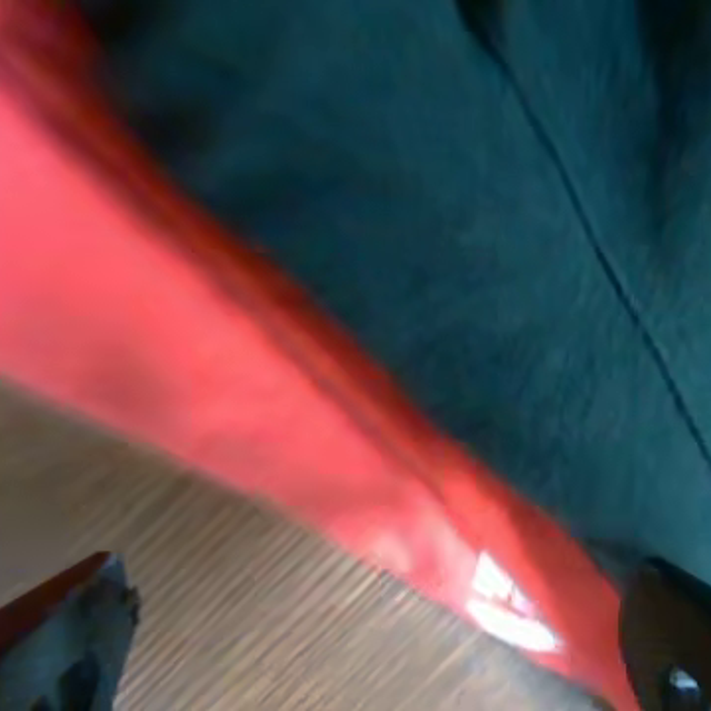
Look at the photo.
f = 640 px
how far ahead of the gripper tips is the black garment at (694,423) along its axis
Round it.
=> Approximately 2 in.
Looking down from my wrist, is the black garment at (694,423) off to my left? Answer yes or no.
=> No.
